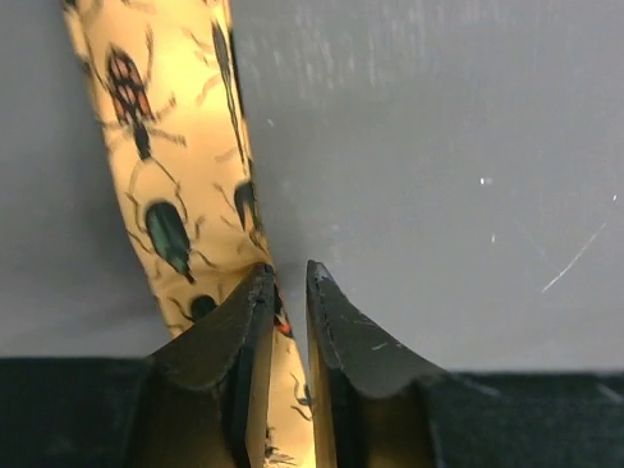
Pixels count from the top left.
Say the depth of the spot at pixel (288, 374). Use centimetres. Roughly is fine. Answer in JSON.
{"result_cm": 16}

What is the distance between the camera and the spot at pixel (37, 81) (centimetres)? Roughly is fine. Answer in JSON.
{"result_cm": 12}

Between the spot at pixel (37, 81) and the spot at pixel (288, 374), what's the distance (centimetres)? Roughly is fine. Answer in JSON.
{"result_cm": 11}

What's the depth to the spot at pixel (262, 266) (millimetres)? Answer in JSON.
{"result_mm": 144}

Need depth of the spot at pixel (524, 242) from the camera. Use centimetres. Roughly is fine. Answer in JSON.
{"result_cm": 18}

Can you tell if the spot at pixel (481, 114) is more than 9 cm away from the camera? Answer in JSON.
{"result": true}

